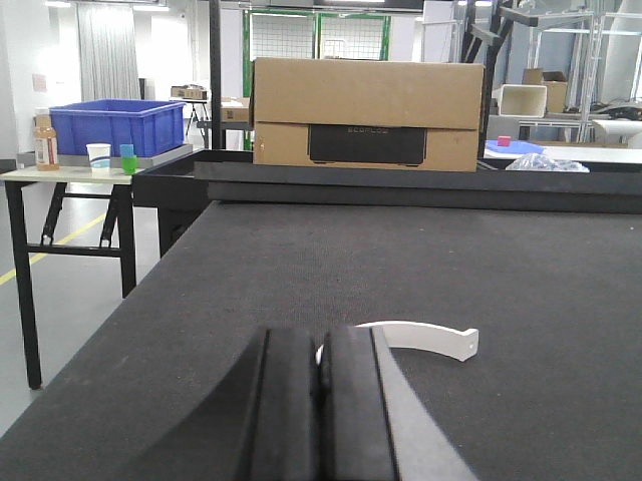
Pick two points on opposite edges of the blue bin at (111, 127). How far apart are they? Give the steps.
Real span ≈ 47.0 cm
Endpoints: (53, 126), (183, 130)
Span in pixels = √((183 − 53)² + (130 − 126)²) = 130 px
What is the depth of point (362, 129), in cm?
101.9
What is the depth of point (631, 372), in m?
0.434
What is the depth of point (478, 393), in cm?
39.8
